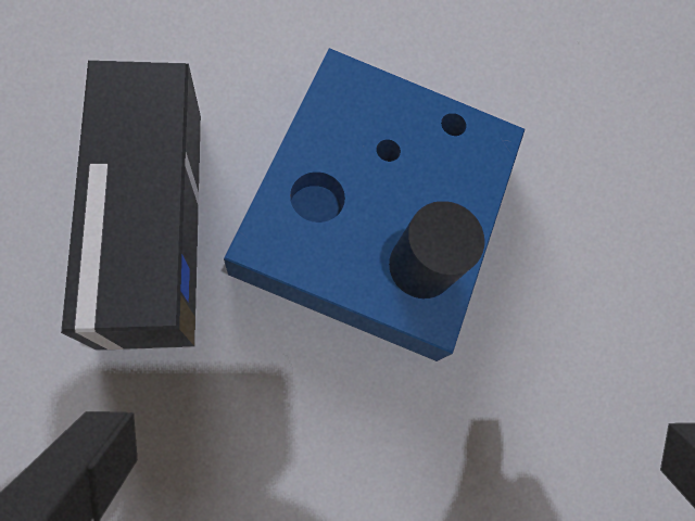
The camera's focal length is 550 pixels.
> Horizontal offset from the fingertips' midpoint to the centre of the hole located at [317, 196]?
0.071 m
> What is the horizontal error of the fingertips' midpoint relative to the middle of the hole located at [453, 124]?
0.103 m
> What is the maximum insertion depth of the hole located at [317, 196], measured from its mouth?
0.010 m
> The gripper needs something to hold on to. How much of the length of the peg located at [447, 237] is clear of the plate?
0.025 m
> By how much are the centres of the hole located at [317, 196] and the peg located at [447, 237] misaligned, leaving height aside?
0.037 m
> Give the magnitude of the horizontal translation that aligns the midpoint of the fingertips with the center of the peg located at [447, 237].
0.053 m
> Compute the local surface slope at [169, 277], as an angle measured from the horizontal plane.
0 deg
